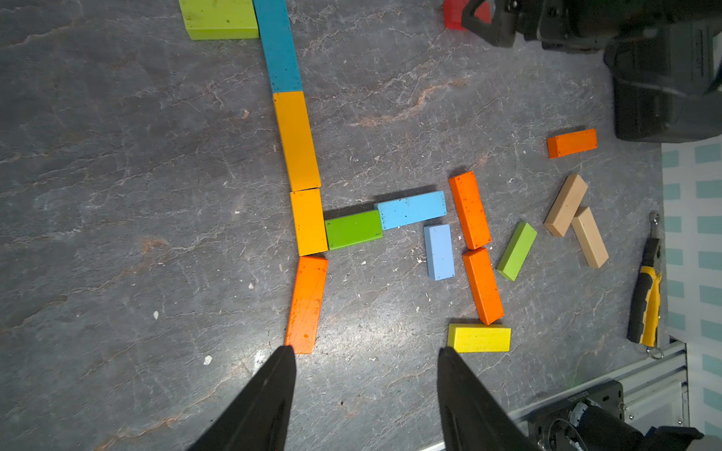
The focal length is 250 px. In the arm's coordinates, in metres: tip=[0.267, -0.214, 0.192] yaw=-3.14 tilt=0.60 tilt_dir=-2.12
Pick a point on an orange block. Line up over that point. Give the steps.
Orange block: at (312, 265)
Going straight down, the gripper lands at: (308, 278)
Error right in the image ≈ 0.004 m
Error up in the image ≈ 0.012 m
Image right, in the arm's axes = (cos(yaw), sin(yaw)) = (cos(-3.14), sin(-3.14)) = (-1.000, -0.002)
Image up, in the arm's axes = (-sin(yaw), cos(yaw)) = (0.002, -1.000)
Move = error right · image right + error up · image up = 0.004 · (-1.000, -0.002) + 0.012 · (0.002, -1.000) = (-0.004, -0.012) m
New position = tip + move = (0.267, -0.214) + (-0.004, -0.012) = (0.263, -0.226) m
Length of the move = √((-0.004)² + (-0.012)²) = 0.013 m
Lined up to begin with (within 0.02 m)? 0.013 < 0.02, so yes
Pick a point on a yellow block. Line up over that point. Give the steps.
Yellow block: at (289, 102)
Going straight down, the gripper lands at: (308, 278)
Error right in the image ≈ -0.019 m
Error up in the image ≈ 0.161 m
Image right, in the arm's axes = (cos(yaw), sin(yaw)) = (cos(-3.14), sin(-3.14)) = (-1.000, -0.002)
Image up, in the arm's axes = (-sin(yaw), cos(yaw)) = (0.002, -1.000)
Move = error right · image right + error up · image up = -0.019 · (-1.000, -0.002) + 0.161 · (0.002, -1.000) = (0.019, -0.161) m
New position = tip + move = (0.267, -0.214) + (0.019, -0.161) = (0.286, -0.375) m
Length of the move = √(0.019² + (-0.161)²) = 0.162 m
Lined up to begin with (within 0.02 m)? 0.162 ≥ 0.02, so no
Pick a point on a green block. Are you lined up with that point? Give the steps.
Green block: at (354, 229)
Going straight down, the gripper lands at: (308, 278)
Error right in the image ≈ 0.048 m
Error up in the image ≈ 0.045 m
Image right, in the arm's axes = (cos(yaw), sin(yaw)) = (cos(-3.14), sin(-3.14)) = (-1.000, -0.002)
Image up, in the arm's axes = (-sin(yaw), cos(yaw)) = (0.002, -1.000)
Move = error right · image right + error up · image up = 0.048 · (-1.000, -0.002) + 0.045 · (0.002, -1.000) = (-0.048, -0.045) m
New position = tip + move = (0.267, -0.214) + (-0.048, -0.045) = (0.219, -0.259) m
Length of the move = √((-0.048)² + (-0.045)²) = 0.066 m
Lined up (within 0.02 m)? 0.066 ≥ 0.02, so no
